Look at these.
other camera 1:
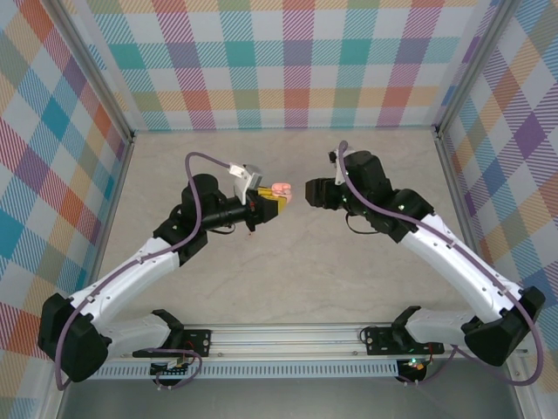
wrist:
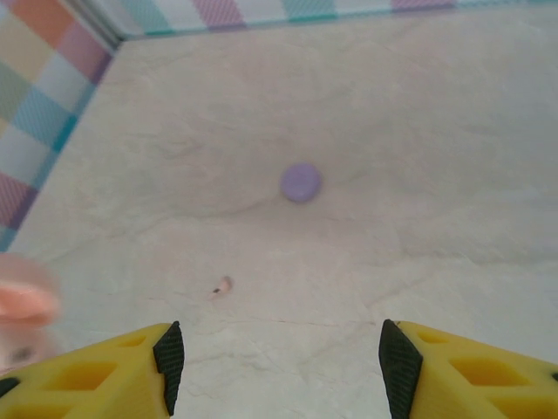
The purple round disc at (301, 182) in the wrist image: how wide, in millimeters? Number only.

52

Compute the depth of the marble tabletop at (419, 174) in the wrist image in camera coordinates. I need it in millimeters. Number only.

391

